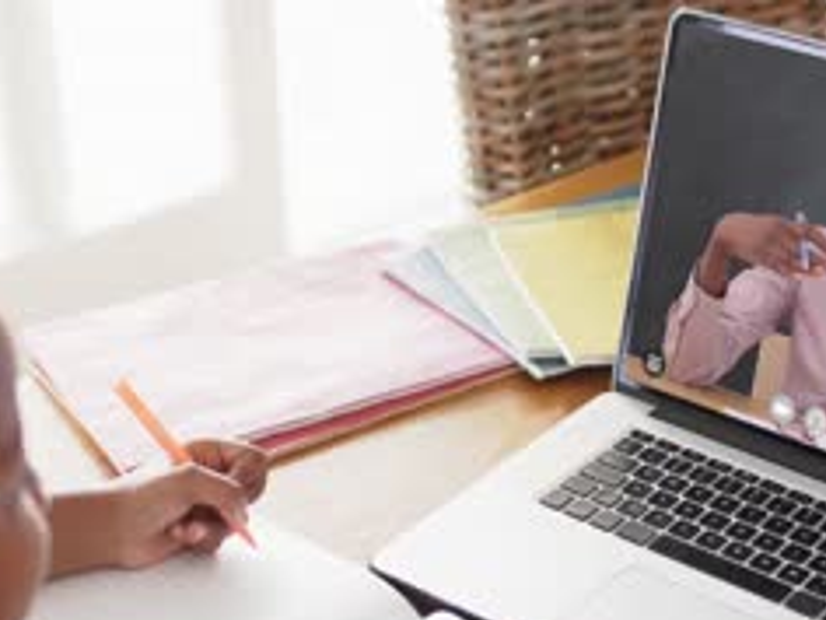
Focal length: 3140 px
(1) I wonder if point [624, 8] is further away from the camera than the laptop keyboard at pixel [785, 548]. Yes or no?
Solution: yes
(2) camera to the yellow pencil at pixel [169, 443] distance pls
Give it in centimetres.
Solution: 177.5
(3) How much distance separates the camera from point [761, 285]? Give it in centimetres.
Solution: 171.5
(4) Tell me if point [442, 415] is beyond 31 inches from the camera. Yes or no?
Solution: yes
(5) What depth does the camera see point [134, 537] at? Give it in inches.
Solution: 65.9
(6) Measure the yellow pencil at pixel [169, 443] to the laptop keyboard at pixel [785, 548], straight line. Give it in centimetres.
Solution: 35.8
